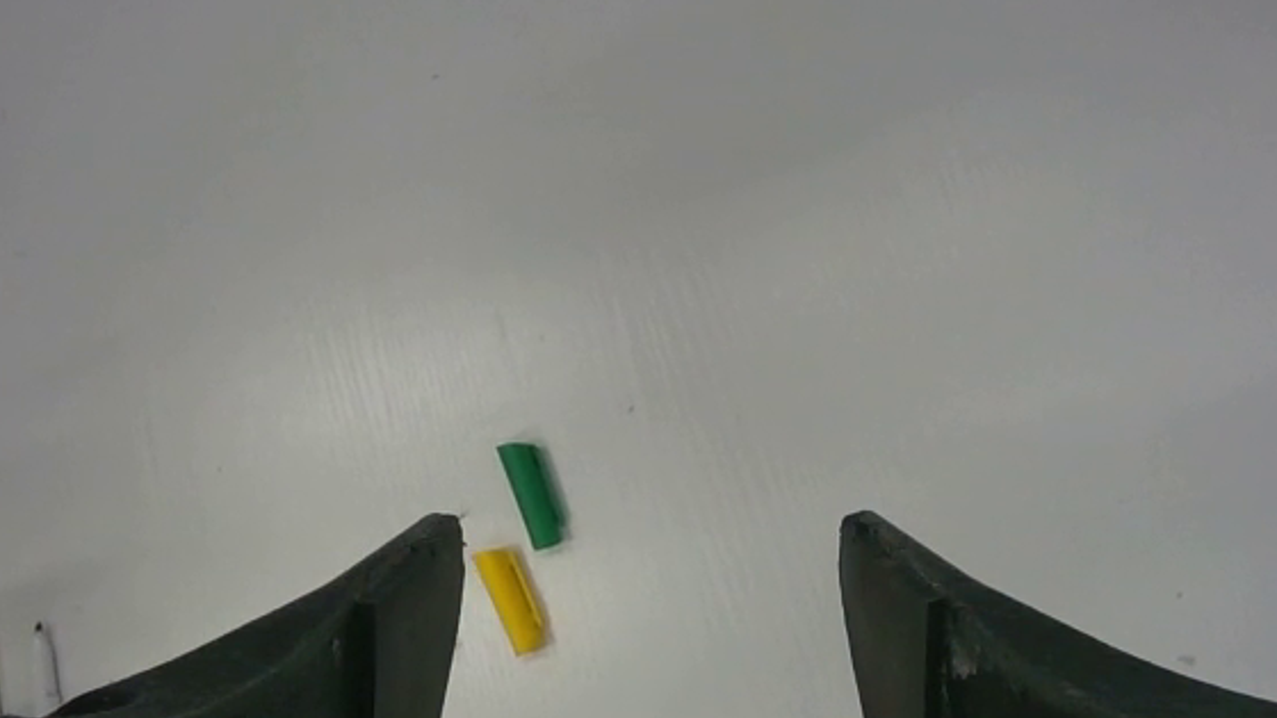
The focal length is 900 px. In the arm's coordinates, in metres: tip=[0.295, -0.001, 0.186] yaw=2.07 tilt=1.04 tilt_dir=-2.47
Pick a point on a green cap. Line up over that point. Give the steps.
Green cap: at (532, 495)
Spot straight below the gripper: (796, 535)
Offset right in the picture ~ -0.096 m
Offset up in the picture ~ 0.016 m
Picture right, in the arm's axes = (cos(yaw), sin(yaw)) = (cos(2.07), sin(2.07)) = (-0.479, 0.878)
Picture up, in the arm's axes = (-sin(yaw), cos(yaw)) = (-0.878, -0.479)
Move = offset right * picture right + offset up * picture up = -0.096 * (-0.479, 0.878) + 0.016 * (-0.878, -0.479) = (0.032, -0.092) m
Target = tip + move = (0.295, -0.001) + (0.032, -0.092) = (0.327, -0.093) m
Length of the move = sqrt(0.032**2 + (-0.092)**2) = 0.097 m
Lined up already (within 0.02 m)? 0.097 >= 0.02, so no
